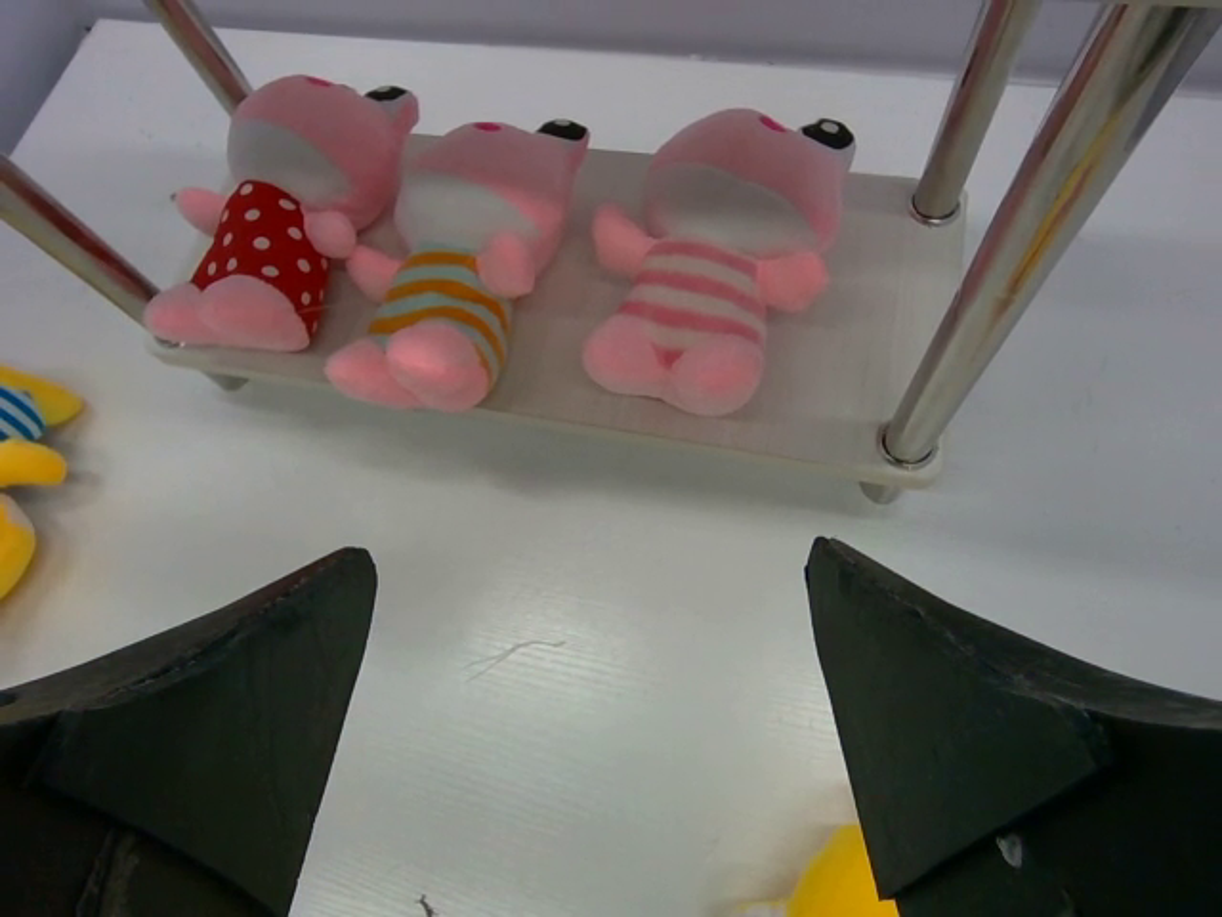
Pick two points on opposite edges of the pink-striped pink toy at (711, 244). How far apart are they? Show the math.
True span ≈ 15.4 cm
Edges: (676, 405), (741, 110)
Apparent span = √((741 − 676)² + (405 − 110)²) = 302 px
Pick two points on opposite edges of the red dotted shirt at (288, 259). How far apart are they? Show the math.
True span ≈ 6.4 cm
Edges: (218, 229), (326, 276)
Apparent span = √((326 − 218)² + (276 − 229)²) = 118 px
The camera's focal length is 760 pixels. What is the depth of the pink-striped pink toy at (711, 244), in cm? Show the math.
Depth = focal length × true span ÷ apparent span = 760 × 15.4 ÷ 302 = 38.8 cm
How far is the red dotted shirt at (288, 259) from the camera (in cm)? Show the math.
Depth = focal length × true span ÷ apparent span = 760 × 6.4 ÷ 118 = 41.2 cm
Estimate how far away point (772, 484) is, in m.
0.468
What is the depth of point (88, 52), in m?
0.708
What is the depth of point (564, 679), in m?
0.439
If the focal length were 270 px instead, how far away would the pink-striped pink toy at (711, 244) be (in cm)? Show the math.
Depth = focal length × true span ÷ apparent span = 270 × 15.4 ÷ 302 = 13.8 cm
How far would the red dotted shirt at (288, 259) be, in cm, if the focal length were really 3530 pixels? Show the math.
Depth = focal length × true span ÷ apparent span = 3530 × 6.4 ÷ 118 = 191.5 cm
